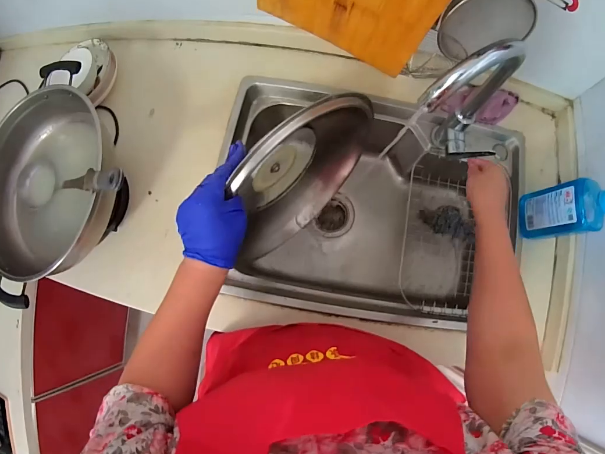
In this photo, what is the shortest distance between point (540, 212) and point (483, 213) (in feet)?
0.730

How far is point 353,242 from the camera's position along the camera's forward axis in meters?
0.854

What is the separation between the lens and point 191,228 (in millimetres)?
383

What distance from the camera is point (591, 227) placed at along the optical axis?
0.460 m

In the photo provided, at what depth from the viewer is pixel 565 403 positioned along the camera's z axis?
48.8cm

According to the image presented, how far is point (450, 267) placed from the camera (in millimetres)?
797

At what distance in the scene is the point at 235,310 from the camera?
0.612m

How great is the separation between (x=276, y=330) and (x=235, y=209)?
20.7 cm

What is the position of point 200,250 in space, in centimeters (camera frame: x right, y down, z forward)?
(-11.2, 2.6, 37.9)

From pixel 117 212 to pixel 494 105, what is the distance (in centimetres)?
79.3

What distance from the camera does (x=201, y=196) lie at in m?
0.381

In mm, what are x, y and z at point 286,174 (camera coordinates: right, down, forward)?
(-26, -84, 572)

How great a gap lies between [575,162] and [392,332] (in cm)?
53.2

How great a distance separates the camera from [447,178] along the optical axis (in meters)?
0.724

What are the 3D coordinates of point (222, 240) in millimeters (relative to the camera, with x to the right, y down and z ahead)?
(-85, 14, 373)

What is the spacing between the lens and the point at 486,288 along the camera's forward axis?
1.355 ft
